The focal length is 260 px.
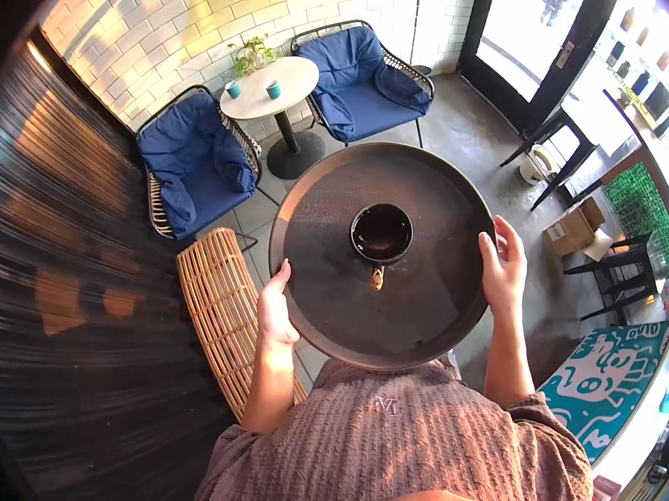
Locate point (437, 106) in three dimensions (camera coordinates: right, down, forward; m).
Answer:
(0.816, -1.187, 1.730)

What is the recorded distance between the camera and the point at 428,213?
37.2 centimetres

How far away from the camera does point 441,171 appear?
0.372 metres

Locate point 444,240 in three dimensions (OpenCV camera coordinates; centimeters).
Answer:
(16.5, -1.6, 36.4)

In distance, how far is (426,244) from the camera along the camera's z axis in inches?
14.43

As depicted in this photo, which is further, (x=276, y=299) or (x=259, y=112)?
(x=259, y=112)

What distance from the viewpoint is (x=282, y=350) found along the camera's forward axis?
34.8cm

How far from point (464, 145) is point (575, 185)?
1.384 metres

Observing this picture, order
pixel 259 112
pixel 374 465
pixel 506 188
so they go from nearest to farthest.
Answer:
pixel 374 465, pixel 259 112, pixel 506 188

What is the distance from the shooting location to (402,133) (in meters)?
1.616

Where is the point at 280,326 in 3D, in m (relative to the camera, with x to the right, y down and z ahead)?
(-0.076, 0.106, 0.346)

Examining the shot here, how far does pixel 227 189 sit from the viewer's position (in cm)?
126.1

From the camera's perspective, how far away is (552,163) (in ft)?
4.730

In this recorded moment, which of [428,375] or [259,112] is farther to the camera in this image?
[259,112]

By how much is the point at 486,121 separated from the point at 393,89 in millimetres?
943

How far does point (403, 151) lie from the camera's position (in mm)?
389

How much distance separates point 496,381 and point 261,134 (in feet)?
6.800

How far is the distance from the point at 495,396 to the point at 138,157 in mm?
1908

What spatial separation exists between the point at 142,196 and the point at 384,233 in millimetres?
1526

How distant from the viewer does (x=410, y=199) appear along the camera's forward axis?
379mm

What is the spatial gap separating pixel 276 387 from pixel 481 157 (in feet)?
6.491

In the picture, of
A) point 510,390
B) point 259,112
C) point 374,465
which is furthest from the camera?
point 259,112

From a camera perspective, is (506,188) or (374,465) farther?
(506,188)
